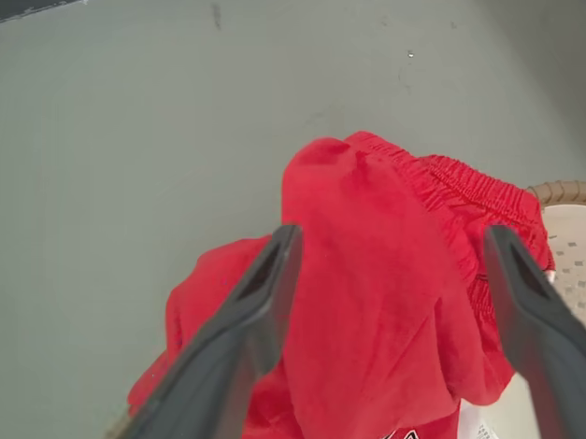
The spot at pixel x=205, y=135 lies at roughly 39.1 centimetres from the camera.
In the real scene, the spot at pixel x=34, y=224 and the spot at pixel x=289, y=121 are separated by 20.3 centimetres, point to point.
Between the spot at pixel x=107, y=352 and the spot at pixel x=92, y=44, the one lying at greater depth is the spot at pixel x=92, y=44.
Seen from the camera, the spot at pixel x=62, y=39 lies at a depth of 42.2 centimetres.
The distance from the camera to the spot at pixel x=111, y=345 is 34.4 centimetres.
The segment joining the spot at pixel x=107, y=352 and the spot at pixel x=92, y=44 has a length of 25.4 centimetres.
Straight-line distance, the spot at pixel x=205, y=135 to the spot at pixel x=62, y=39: 15.0 centimetres.
